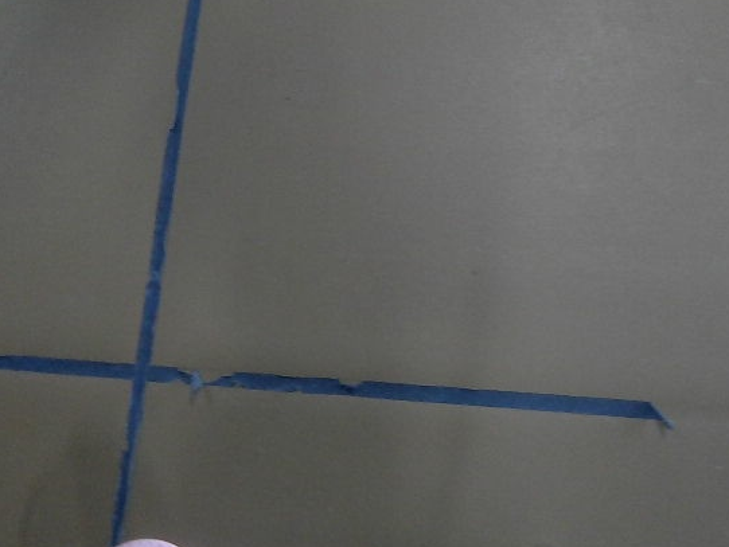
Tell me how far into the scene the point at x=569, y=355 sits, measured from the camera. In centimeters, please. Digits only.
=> 36.3
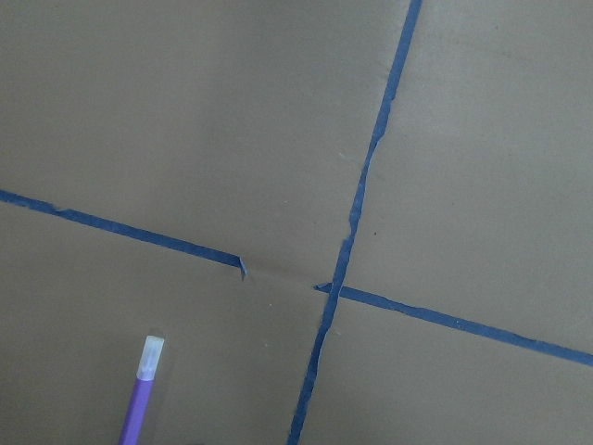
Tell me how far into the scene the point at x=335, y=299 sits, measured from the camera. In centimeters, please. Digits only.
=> 38.3
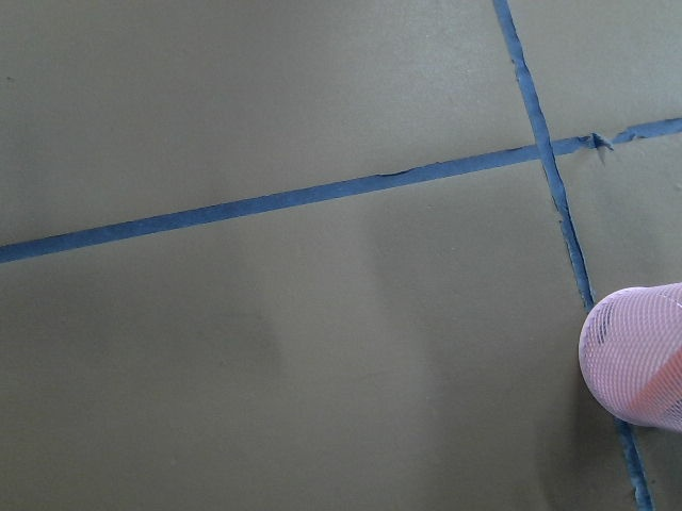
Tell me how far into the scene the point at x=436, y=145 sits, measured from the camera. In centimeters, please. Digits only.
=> 31.7
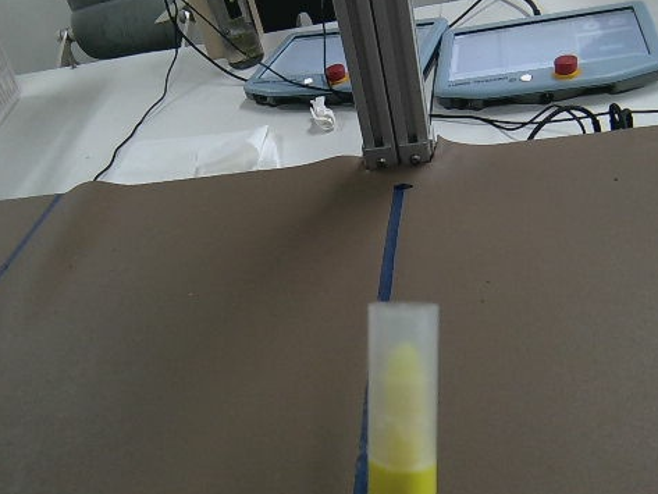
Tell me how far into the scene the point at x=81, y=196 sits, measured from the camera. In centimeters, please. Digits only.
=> 73.4
